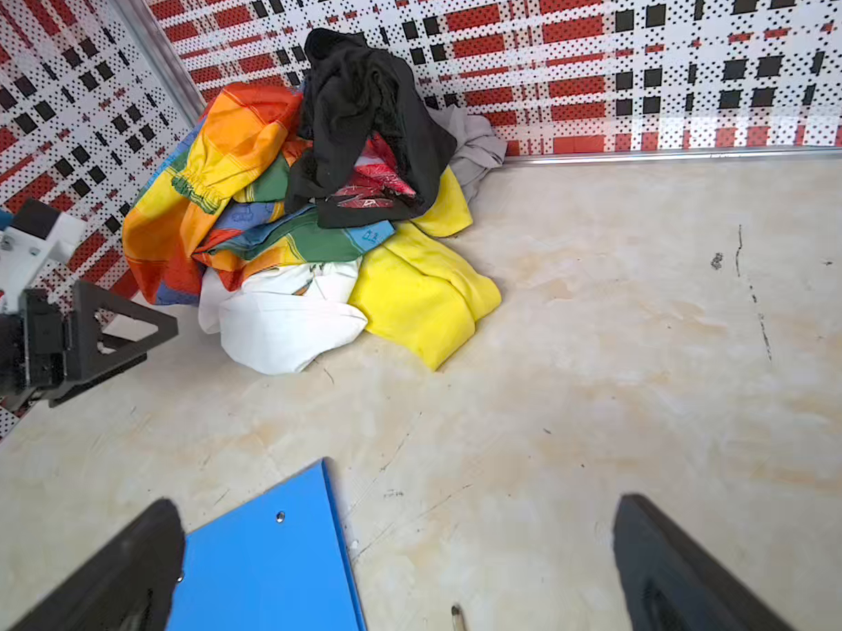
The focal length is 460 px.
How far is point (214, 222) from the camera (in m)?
0.490
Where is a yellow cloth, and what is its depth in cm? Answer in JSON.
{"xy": [448, 217], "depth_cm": 53.3}
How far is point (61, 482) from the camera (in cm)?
49.1
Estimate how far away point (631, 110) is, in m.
0.579
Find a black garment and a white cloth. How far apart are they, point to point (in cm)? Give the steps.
Black garment: pixel (361, 96), depth ≈ 48.8 cm
White cloth: pixel (287, 318), depth ≈ 48.5 cm
Gap across the image ≈ 23.1 cm
Depth gap = 48.8 − 48.5 = 0.3 cm
Total distance = √(gap across the image² + depth gap²) = √(23.1² + 0.3²) = 23.1 cm
